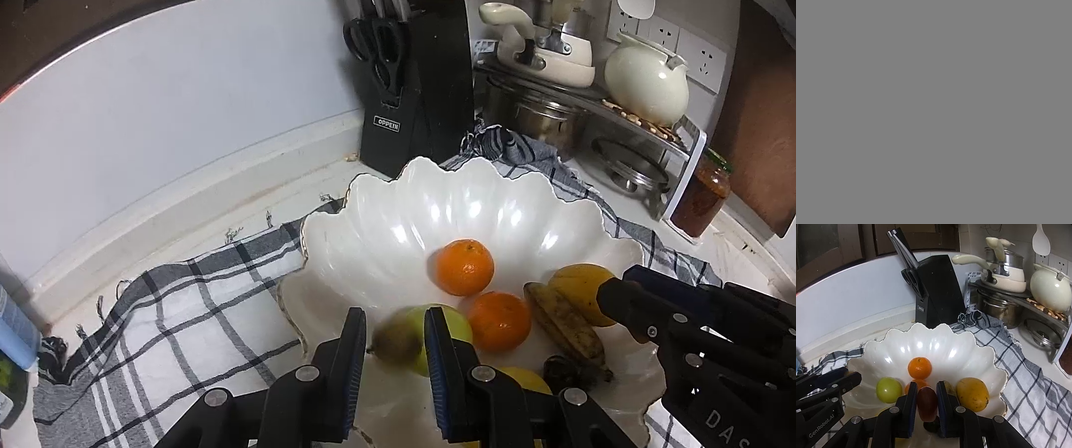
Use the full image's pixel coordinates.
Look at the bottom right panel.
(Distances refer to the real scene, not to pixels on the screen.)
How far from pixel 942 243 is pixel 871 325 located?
0.45m

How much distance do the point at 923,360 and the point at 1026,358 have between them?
29.0 centimetres

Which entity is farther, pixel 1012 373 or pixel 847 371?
pixel 1012 373

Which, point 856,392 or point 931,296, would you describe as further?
point 931,296

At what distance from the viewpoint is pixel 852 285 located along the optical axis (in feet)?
1.07

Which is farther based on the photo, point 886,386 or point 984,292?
point 984,292

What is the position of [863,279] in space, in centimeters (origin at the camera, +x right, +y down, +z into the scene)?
(-21.6, -18.7, 33.4)

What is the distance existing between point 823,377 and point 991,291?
1.548 feet

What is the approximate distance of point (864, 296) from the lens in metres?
0.36

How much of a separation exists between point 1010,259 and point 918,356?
411mm

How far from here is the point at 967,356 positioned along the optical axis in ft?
0.86

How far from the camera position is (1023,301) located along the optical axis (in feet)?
1.00

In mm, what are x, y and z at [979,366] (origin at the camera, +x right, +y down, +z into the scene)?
(90, 58, 236)

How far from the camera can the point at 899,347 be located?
0.953 feet

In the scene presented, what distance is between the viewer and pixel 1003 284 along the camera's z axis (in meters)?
0.34

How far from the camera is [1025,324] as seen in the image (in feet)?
1.18

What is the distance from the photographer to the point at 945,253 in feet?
1.40
